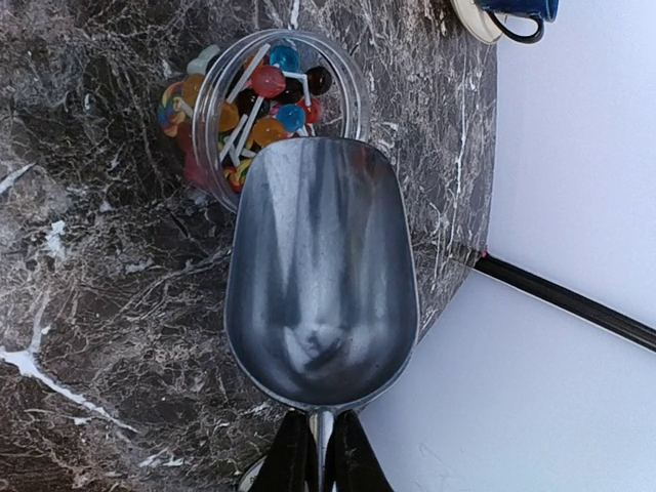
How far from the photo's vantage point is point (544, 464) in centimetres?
39.7

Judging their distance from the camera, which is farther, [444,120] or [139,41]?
[444,120]

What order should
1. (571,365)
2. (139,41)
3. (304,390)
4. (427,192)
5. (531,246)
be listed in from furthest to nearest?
(531,246), (571,365), (427,192), (139,41), (304,390)

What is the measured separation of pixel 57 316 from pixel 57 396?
0.174ft

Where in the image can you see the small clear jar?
(349, 97)

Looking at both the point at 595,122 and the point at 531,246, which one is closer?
the point at 595,122

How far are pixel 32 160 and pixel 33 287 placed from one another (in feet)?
0.19

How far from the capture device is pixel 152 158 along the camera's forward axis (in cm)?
15.3

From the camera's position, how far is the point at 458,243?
514 mm

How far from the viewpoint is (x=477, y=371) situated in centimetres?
55.4

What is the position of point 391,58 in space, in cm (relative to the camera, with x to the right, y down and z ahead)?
(5.8, -15.0, 25.0)

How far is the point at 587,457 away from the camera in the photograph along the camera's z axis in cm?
37.7

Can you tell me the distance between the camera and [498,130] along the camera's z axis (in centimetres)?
51.0

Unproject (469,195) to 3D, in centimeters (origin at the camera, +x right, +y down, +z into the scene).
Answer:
(22.4, -7.6, 48.3)

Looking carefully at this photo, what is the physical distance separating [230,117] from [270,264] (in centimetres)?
6.9

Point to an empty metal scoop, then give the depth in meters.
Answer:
[320, 278], 0.097 meters

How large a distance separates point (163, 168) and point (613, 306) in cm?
76.7

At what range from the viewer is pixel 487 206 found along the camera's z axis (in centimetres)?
57.0

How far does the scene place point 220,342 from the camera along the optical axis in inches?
9.05
